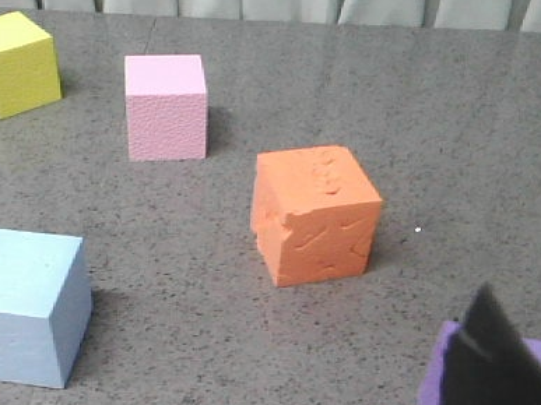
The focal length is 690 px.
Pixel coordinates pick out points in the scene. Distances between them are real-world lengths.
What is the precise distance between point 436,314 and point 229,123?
24.2cm

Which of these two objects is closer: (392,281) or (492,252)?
(392,281)

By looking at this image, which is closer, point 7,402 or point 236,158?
point 7,402

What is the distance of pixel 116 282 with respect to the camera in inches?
16.75

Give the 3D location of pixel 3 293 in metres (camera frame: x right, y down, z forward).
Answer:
(-0.133, 0.046, 0.334)

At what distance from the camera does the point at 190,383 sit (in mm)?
373

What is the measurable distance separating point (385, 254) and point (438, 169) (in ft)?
0.374

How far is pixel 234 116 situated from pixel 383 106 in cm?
13.3

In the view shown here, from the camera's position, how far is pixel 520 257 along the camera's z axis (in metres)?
0.475

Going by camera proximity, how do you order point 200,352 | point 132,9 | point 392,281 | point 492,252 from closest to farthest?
point 200,352, point 392,281, point 492,252, point 132,9

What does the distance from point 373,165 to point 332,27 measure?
0.250 m

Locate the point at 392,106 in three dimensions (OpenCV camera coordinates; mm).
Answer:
(106, -84, 620)

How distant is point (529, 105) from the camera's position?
0.635 m

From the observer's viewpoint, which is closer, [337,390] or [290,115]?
[337,390]

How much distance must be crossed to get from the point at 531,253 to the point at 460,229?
46mm

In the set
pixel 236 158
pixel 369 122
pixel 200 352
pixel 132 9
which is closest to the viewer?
pixel 200 352

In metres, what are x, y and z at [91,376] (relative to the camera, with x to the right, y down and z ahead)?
(-0.098, 0.096, 0.370)

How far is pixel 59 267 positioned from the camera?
0.351 metres

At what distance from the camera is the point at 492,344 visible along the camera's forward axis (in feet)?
0.377

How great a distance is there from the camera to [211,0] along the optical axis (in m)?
0.736

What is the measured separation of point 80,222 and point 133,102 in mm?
97

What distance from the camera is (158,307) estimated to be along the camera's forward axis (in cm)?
41.3

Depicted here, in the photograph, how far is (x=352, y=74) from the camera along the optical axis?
0.662 m
